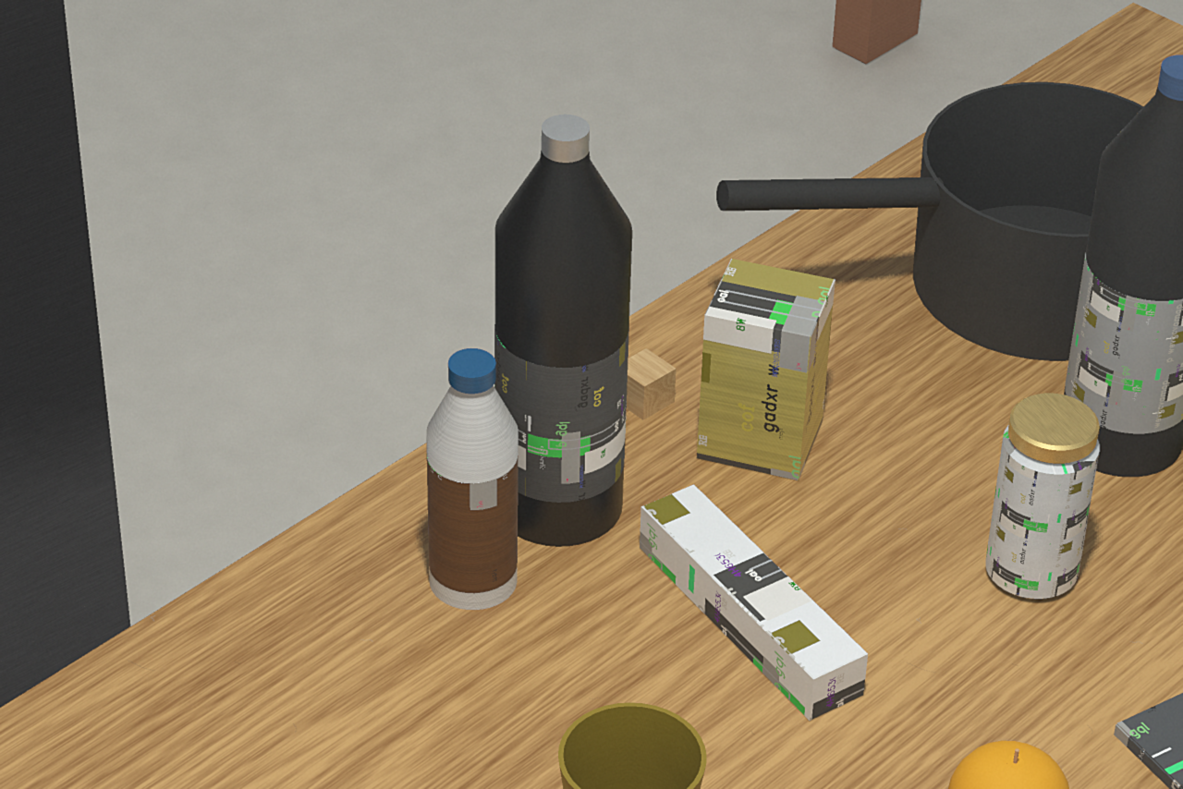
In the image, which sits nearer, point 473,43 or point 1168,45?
point 1168,45

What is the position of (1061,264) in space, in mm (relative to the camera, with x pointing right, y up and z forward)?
(335, 93, 2113)

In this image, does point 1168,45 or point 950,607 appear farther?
point 1168,45

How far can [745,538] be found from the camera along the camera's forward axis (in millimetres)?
1956

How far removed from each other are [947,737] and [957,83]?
209.3 centimetres

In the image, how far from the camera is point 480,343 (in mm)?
3409

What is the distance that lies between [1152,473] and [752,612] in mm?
348

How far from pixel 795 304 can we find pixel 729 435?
0.110 meters

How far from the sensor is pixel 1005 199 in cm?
231.1

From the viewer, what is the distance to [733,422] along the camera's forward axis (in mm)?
2046

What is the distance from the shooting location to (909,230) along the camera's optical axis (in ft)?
7.527

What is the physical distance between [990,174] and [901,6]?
1.624 metres

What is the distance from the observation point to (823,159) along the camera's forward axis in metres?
3.712

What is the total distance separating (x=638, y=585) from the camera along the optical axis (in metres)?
1.975

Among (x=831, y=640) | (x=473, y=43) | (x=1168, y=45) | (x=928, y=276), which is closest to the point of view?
(x=831, y=640)

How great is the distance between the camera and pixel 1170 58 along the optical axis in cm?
191.7

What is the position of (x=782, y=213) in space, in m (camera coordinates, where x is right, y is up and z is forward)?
(0.233, 0.221, 3.620)
